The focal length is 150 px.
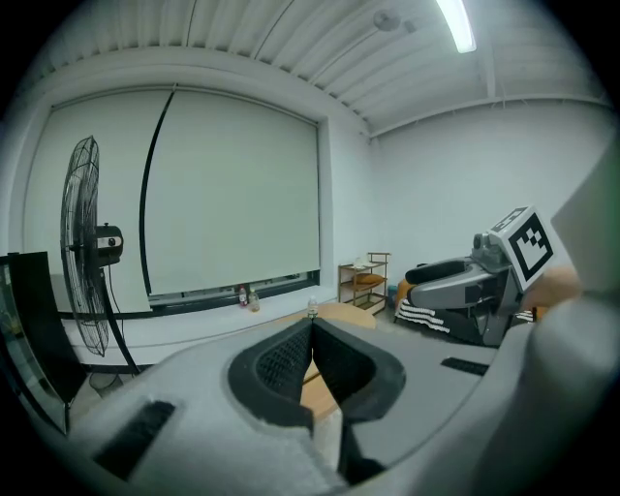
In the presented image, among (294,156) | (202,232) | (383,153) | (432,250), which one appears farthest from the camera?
(383,153)

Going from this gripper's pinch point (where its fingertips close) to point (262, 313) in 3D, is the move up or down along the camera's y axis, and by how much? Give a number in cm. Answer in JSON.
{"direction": "down", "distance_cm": 53.5}

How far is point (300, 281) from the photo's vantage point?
1.99 meters

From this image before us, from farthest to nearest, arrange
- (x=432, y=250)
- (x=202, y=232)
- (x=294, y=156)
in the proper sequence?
(x=432, y=250) > (x=294, y=156) > (x=202, y=232)

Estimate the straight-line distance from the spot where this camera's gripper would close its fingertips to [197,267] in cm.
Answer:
135.4

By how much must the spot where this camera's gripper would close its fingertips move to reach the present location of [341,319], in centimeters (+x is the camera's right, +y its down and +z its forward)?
(21.8, 47.1, 88.8)

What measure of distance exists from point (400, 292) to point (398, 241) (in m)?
0.94

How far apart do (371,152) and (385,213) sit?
1.15 metres

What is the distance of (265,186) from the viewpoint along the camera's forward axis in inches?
54.71

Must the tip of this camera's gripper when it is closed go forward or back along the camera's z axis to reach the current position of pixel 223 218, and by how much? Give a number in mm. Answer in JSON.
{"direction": "forward", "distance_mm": 1057}

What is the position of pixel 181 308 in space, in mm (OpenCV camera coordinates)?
(-1222, 576, 1060)

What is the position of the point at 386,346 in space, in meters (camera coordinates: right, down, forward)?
(0.040, 0.053, 0.064)

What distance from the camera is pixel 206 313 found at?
3.668ft

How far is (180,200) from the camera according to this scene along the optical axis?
0.94m

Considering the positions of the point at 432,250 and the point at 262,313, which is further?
the point at 432,250

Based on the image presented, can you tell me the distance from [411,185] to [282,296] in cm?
237.7

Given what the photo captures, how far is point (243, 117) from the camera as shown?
3.787 feet

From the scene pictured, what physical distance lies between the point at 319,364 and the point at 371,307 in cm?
192.0

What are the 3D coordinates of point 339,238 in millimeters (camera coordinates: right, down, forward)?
(351, -111, 1755)

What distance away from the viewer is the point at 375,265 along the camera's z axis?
1.73 m

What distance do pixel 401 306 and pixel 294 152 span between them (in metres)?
2.16

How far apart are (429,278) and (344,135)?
7.612 feet

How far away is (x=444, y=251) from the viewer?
159.2cm

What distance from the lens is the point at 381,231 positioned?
2.30m

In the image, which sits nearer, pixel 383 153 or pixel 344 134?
pixel 344 134

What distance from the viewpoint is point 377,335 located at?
0.249 feet

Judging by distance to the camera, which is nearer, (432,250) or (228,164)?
(228,164)
